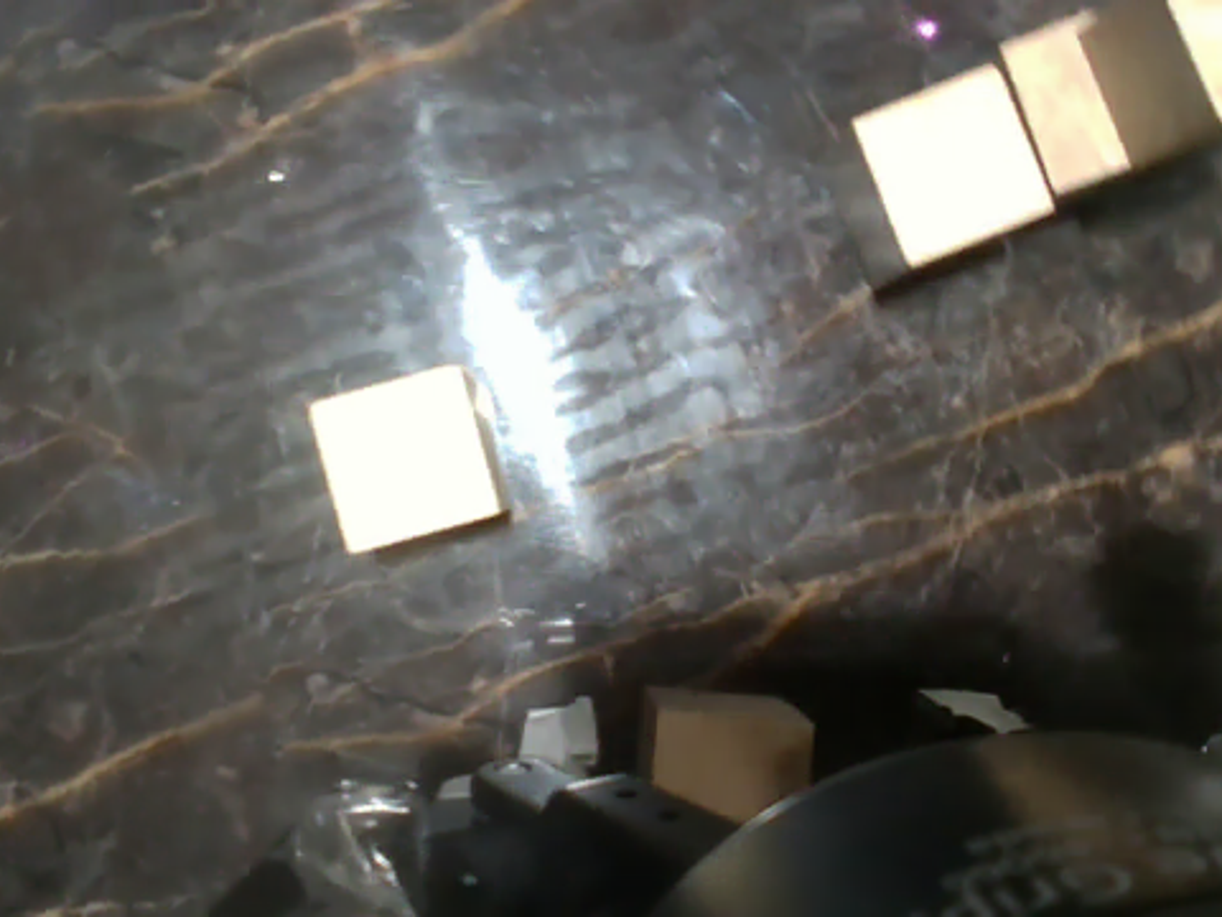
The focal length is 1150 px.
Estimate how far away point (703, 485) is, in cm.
24.7
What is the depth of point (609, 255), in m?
0.248
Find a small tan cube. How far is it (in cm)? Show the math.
Pixel: (400, 431)
Opposite edges: (326, 480), (491, 435)
Size in the image = √((491 − 326)² + (480 − 435)²) = 171 px
Actual size ≈ 3.2 cm
Distance from the camera = focal length × actual size / size in the image = 1150 × 3.2 / 171 = 21.5 cm
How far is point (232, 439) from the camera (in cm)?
24.8
